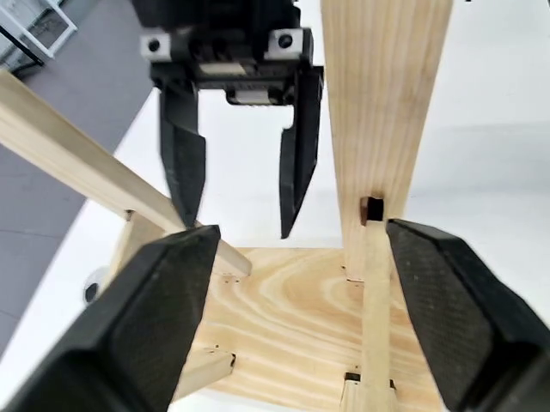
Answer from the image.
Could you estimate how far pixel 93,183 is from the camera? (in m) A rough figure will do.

0.15 meters

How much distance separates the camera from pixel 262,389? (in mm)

238 millimeters

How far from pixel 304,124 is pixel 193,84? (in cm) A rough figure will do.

7 centimeters

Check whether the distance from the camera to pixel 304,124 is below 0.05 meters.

no

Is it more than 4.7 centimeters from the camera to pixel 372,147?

yes

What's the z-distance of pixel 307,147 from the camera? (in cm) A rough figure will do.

12 centimeters

